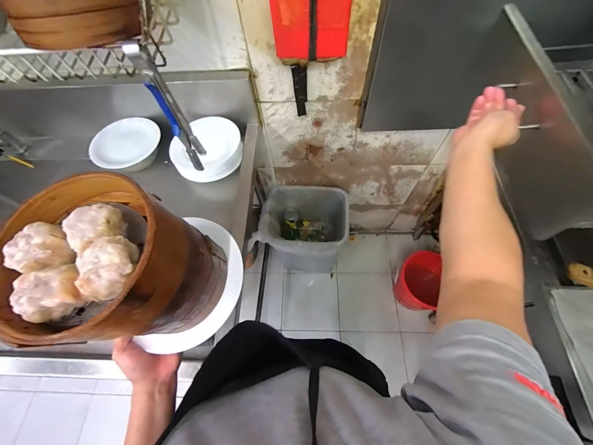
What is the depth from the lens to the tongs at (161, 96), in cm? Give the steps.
Opposite edges: (124, 42), (203, 170)
Real size across the view ≈ 23.4 cm
Apparent size = sqrt((203 - 124)^2 + (170 - 42)^2) = 150 px
Focal length ≈ 250 px
Depth = focal length * real size / apparent size = 250 * 23.4 / 150 = 39.0 cm
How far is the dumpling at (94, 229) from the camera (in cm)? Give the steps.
Opposite edges: (66, 237), (121, 212)
Real size across the view ≈ 5.4 cm
Apparent size = sqrt((121 - 66)^2 + (237 - 212)^2) = 60 px
Depth = focal length * real size / apparent size = 250 * 5.4 / 60 = 22.5 cm
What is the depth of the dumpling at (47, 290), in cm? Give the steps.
Opposite edges: (10, 305), (79, 291)
Real size across the view ≈ 5.7 cm
Apparent size = sqrt((79 - 10)^2 + (305 - 291)^2) = 70 px
Depth = focal length * real size / apparent size = 250 * 5.7 / 70 = 20.4 cm
